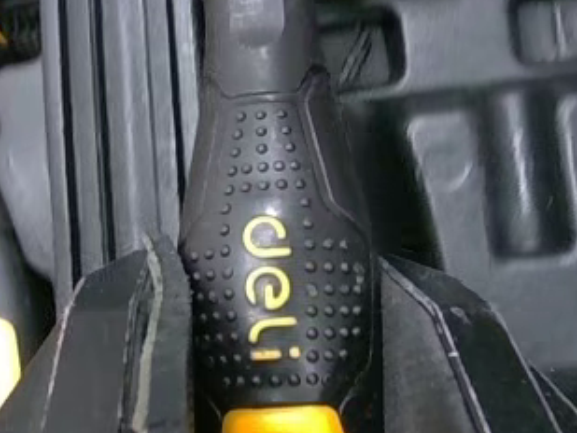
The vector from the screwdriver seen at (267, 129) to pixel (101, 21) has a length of 4 cm.
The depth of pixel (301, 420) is 8 cm.
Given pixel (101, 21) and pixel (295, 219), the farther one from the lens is pixel (101, 21).
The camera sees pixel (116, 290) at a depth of 7 cm.
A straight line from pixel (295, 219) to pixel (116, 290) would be 2 cm long.
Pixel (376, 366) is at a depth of 9 cm.
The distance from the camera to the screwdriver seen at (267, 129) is 9 cm.
